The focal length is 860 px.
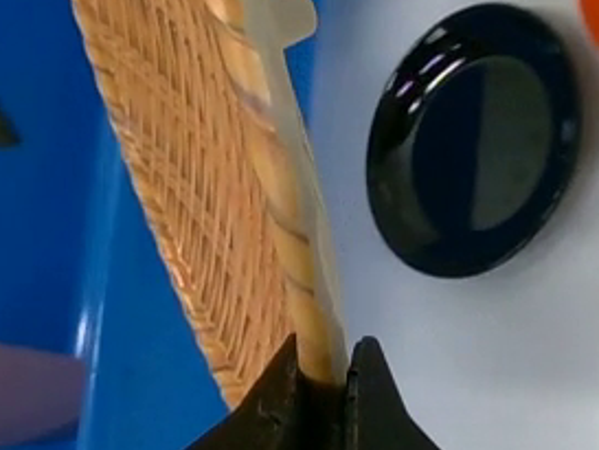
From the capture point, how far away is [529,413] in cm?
41.2

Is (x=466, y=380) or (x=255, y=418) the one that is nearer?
(x=255, y=418)

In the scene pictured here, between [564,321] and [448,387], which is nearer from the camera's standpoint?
[564,321]

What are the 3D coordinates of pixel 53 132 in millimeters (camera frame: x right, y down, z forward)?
(-223, -84, 809)

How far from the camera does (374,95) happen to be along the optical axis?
54.4 cm

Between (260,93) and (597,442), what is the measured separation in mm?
318

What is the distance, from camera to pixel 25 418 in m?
0.66

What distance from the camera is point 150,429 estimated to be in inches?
19.01

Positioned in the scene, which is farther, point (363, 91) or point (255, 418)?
point (363, 91)

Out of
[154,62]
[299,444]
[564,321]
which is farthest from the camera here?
[564,321]

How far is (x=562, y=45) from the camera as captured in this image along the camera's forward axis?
415 mm

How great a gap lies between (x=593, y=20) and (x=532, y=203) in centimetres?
9.1

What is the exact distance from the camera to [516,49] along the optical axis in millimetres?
441

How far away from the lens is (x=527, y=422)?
0.41m

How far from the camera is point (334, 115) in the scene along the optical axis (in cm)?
57.2

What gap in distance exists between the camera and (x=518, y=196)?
1.411ft

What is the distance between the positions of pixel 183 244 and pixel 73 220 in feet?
1.94

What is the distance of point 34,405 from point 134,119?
47.3 centimetres

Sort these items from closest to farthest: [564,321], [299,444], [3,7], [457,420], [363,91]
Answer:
[299,444] → [564,321] → [457,420] → [363,91] → [3,7]

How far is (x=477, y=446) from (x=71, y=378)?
376 millimetres

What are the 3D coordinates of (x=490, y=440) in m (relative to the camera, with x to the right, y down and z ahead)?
(0.097, 0.109, 0.428)

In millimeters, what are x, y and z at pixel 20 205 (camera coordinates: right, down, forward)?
(-247, -17, 790)

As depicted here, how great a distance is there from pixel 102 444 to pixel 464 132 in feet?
0.84
